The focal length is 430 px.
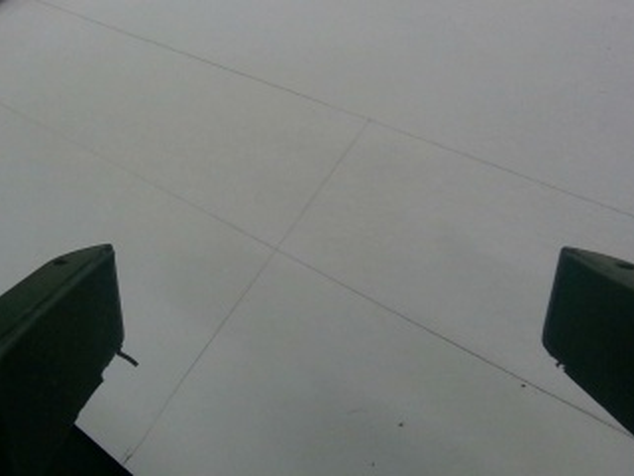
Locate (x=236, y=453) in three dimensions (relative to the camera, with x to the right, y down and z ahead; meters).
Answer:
(-0.031, 0.084, 0.166)

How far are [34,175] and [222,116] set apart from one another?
115 mm

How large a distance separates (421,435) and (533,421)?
42 millimetres

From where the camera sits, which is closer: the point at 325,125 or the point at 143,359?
the point at 143,359

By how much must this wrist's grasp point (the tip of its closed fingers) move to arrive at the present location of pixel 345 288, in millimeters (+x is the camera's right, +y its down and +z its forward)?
(11, 16, 83)

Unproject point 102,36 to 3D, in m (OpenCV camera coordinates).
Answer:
(-0.154, -0.144, 0.298)

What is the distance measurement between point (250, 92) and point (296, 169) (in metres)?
0.067

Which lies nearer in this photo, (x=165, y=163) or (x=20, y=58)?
(x=165, y=163)

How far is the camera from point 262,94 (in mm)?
258

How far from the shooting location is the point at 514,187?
0.215m

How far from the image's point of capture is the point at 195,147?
0.242 meters

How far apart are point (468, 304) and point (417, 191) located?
61 mm

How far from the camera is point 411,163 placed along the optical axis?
0.225 metres

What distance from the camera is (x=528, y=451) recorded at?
160mm

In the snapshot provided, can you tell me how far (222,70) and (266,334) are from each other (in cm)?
17.5

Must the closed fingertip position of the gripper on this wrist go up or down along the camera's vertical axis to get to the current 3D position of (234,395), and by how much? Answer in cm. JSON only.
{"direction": "down", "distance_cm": 5.9}

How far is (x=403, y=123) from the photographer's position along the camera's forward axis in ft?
0.784

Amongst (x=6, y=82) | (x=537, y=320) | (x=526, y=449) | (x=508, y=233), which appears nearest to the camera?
(x=526, y=449)

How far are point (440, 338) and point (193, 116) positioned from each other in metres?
0.184

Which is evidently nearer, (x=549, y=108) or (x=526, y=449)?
(x=526, y=449)

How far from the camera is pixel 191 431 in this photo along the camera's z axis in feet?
0.558

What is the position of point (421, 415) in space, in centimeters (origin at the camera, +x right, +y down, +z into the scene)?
(4.0, 6.8, 16.8)

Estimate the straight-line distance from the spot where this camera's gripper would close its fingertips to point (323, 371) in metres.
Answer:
0.082

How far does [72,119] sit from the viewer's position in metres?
0.260

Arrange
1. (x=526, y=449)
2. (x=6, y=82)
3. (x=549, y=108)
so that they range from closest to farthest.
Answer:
(x=526, y=449)
(x=549, y=108)
(x=6, y=82)

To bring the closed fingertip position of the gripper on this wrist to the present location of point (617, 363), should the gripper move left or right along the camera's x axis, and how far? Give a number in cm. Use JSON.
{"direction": "right", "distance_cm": 5.1}

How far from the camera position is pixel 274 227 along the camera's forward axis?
21.3cm
